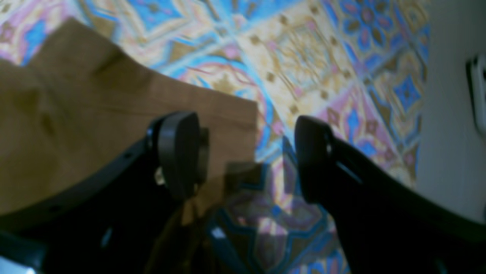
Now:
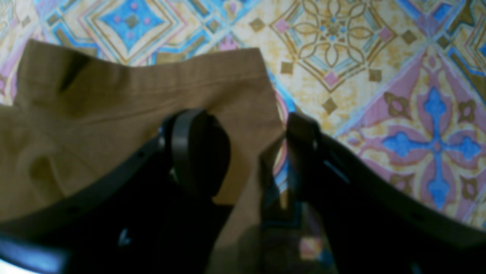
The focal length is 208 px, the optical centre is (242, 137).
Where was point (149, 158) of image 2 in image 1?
on the gripper
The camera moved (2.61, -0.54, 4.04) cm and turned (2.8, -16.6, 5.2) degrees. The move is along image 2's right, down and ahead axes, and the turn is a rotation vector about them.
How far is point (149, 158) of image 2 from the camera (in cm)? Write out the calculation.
Match in image 1: it moves with the camera, so can't triangulate
Estimated depth ≈ 7.6 cm
